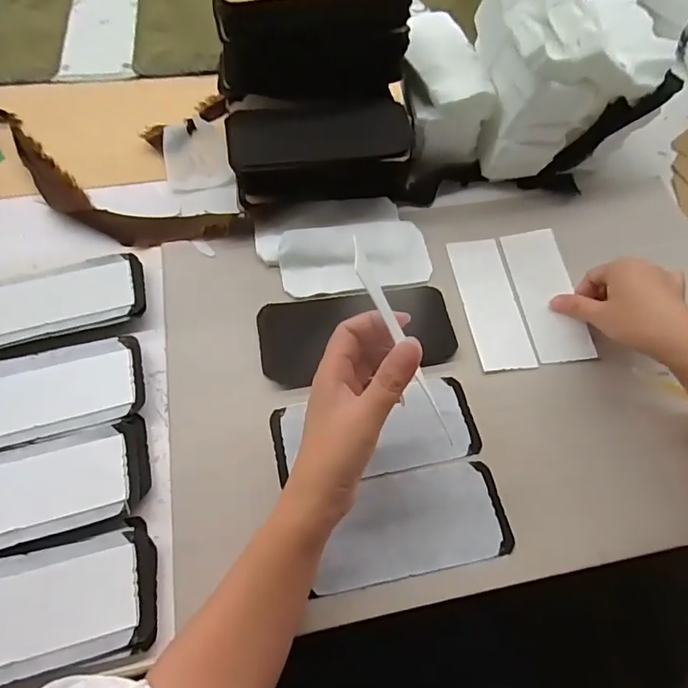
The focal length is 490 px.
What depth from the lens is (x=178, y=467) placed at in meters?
0.387

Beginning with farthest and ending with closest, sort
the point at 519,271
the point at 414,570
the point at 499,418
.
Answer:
the point at 519,271 > the point at 499,418 > the point at 414,570

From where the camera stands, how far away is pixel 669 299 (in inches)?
14.80

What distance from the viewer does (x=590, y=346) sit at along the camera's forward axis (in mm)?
446

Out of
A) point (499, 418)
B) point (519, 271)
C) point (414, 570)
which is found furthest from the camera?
point (519, 271)

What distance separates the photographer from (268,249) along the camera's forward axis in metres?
0.482

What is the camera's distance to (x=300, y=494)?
0.980 ft

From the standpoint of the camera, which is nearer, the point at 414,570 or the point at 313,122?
the point at 414,570

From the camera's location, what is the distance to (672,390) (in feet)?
1.341

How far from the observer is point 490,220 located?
52.2cm

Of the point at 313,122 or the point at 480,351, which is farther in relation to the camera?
the point at 313,122

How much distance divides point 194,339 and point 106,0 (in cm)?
54.1

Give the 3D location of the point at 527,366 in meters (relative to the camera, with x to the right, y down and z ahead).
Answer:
(0.164, 0.020, 0.441)

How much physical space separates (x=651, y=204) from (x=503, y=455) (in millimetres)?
350

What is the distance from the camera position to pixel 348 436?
0.296m

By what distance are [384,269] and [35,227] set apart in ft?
1.154

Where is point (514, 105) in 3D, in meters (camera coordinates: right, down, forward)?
(0.163, -0.228, 0.473)

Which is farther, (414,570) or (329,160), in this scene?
(329,160)

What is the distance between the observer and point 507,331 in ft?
1.501

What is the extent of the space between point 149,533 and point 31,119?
48.7 centimetres

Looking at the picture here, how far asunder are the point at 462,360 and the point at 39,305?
50.8 centimetres

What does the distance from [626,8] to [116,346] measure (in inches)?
24.30

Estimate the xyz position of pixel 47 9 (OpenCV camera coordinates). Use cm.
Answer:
(-38.9, -43.9, 64.2)
